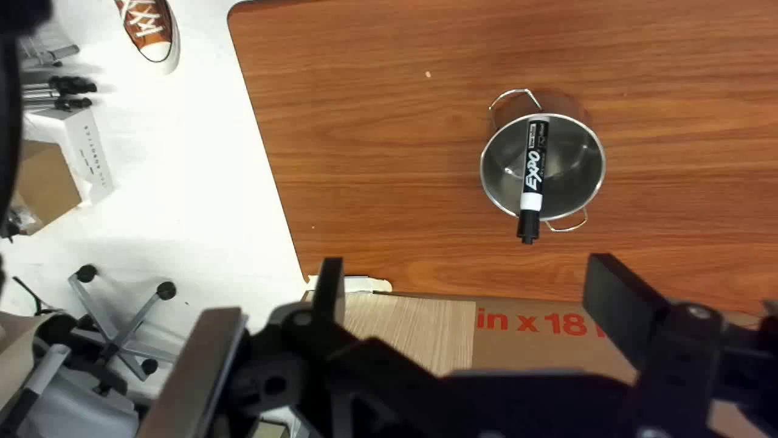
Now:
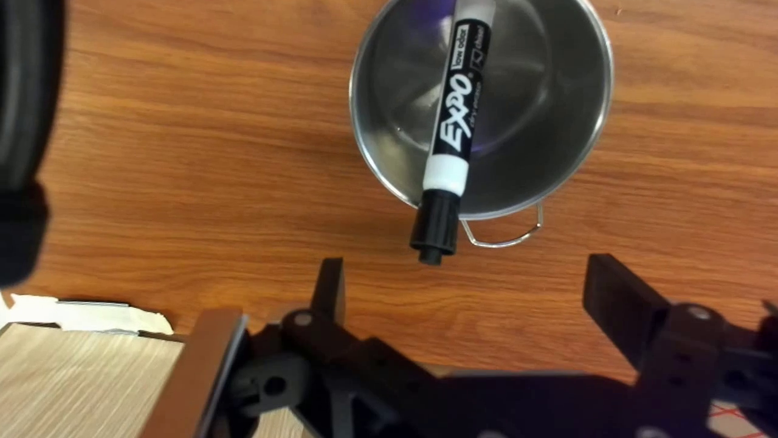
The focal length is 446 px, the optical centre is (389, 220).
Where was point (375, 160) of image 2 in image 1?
[493, 195]
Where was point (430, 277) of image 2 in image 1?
[537, 247]
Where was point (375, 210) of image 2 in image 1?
[499, 213]
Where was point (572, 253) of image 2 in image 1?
[627, 225]
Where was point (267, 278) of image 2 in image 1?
[441, 256]
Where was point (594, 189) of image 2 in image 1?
[633, 187]
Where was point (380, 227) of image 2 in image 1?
[503, 222]
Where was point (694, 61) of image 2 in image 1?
[680, 110]
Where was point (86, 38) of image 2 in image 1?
[342, 150]
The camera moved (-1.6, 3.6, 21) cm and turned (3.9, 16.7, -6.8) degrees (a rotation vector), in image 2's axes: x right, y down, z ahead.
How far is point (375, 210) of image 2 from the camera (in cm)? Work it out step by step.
Same point in image 1: (499, 213)
Lens distortion: small
Corrected for the turn = (499, 213) rotated by (-3.9, -16.7, 6.8) degrees = (365, 248)
Shift in y = 248 - 210 = 38 px
Pixels from centre = 248 - 220 = 28 px
Depth = (focal length * move down - pixels from centre * move ahead) / shift = (446 * 3.6 - 28 * 21) / 38 = (1605.6 - 588) / 38 = 1017.6 / 38 = 26.8 cm
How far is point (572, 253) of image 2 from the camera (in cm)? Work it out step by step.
Same point in image 1: (627, 225)
Lens distortion: small
Corrected for the turn = (627, 225) rotated by (-3.9, -16.7, 6.8) degrees = (476, 272)
Shift in x = 476 - 572 = -96 px
Pixels from centre = 476 - 389 = 87 px
Depth = (focal length * move right - pixels from centre * move ahead) / shift = (446 * (-1.6) - 87 * 21) / (-96) = (-713.6 - 1827) / (-96) = -2540.6 / (-96) = 26.5 cm
